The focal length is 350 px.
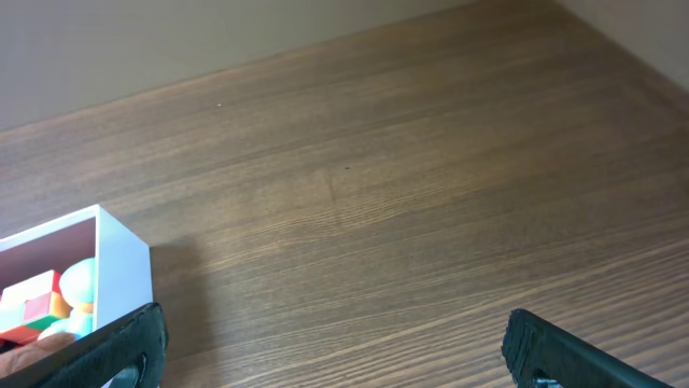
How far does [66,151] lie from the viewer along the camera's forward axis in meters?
0.536

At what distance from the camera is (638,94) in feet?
1.526

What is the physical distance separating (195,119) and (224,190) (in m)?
0.164

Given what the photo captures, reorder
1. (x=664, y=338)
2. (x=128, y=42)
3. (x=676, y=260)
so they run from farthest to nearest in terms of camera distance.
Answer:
(x=128, y=42) > (x=676, y=260) > (x=664, y=338)

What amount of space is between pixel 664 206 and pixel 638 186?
30mm

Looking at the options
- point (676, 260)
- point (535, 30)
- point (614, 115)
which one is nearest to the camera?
point (676, 260)

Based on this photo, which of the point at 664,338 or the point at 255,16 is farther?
the point at 255,16

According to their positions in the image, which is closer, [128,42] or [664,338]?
[664,338]

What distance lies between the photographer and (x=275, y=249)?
39.1 centimetres

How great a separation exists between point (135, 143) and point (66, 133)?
0.142 m

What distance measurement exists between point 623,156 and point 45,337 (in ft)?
2.061

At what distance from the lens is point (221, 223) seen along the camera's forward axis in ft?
1.382

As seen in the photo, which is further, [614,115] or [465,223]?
[614,115]

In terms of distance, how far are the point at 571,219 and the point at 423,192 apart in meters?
0.157

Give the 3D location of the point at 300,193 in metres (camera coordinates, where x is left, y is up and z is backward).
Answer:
(0.050, -0.001, -0.434)

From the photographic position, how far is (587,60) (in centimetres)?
51.7

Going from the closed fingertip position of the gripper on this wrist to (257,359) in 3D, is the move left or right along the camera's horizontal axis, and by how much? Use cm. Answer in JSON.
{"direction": "left", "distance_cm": 7.8}

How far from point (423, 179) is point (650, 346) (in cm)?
25.5

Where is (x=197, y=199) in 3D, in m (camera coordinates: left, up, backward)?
(0.185, -0.009, -0.448)

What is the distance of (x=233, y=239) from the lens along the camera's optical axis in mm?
406

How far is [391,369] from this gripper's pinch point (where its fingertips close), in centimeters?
24.9

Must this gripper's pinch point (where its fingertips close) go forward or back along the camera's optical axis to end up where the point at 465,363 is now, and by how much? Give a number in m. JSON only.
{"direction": "forward", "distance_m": 0.208}

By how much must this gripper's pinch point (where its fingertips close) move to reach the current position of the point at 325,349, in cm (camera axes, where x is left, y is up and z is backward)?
(1.4, -11.1, -22.9)

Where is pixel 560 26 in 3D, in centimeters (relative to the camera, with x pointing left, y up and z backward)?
(-36.4, 27.7, -57.5)

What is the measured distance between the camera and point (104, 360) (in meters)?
0.070

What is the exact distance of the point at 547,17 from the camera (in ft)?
1.948

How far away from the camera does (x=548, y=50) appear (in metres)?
0.543
